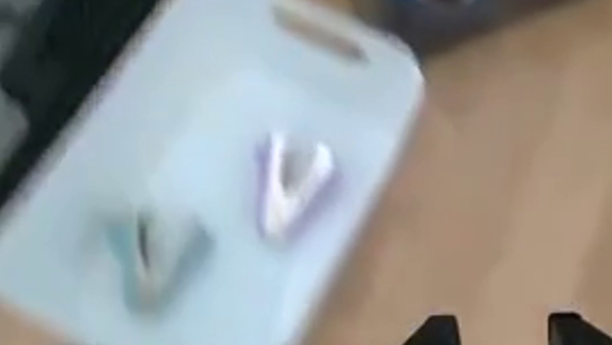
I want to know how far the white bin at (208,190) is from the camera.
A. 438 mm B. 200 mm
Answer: A.
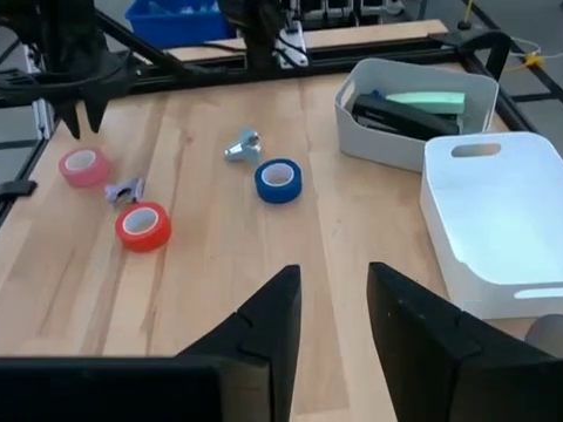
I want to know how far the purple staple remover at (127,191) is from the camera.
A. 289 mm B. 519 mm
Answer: B.
